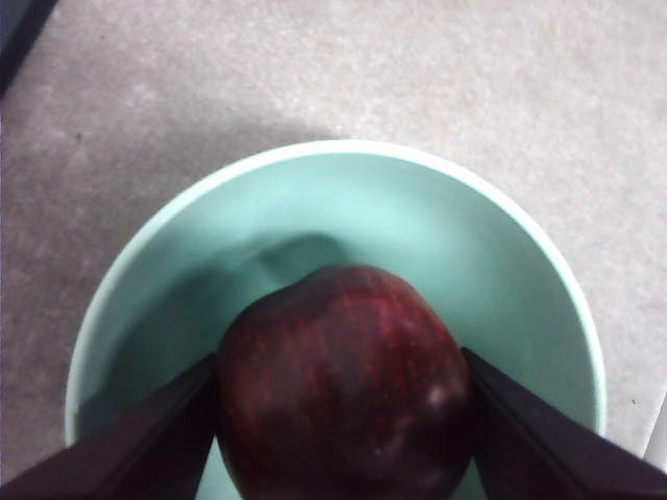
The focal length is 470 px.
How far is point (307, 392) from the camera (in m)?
0.10
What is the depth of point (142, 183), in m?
0.16
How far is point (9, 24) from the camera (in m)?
0.15
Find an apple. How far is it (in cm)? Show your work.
Location: (346, 382)
Endpoints: (219, 382), (471, 382)
Span in the image = 471 - 219 = 252 px
Real span ≈ 5.6 cm
Depth = focal length × real span / span in the image = 470 × 5.6 / 252 = 10.4 cm
